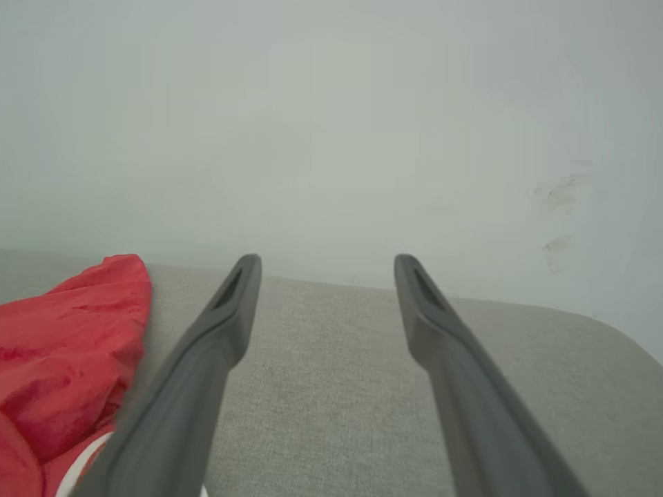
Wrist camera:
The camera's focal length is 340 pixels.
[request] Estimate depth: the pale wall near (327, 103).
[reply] 54.2cm
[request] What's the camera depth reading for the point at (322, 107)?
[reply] 54.4cm
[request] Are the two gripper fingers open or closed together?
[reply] The gripper fingers are open, with a gap between them.
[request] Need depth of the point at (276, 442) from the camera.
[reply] 23.5cm
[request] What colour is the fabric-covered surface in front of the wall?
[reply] Grey
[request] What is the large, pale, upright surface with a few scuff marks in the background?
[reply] A wall
